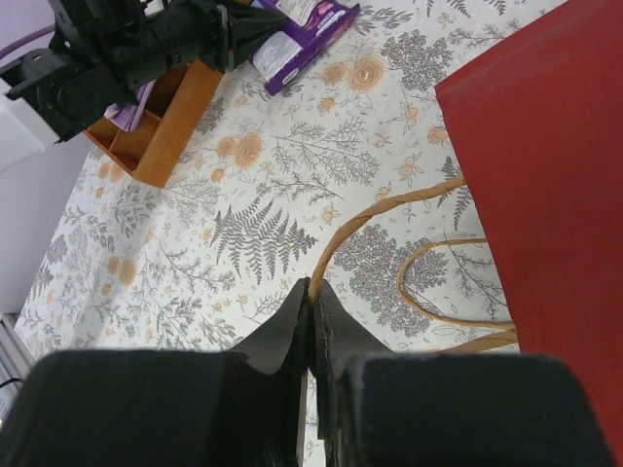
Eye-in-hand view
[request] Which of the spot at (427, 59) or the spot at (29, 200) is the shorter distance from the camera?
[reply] That's the spot at (427, 59).
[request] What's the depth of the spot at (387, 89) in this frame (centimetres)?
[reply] Estimated at 40.2 cm.
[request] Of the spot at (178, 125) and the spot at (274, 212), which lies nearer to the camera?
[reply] The spot at (274, 212) is the nearer one.
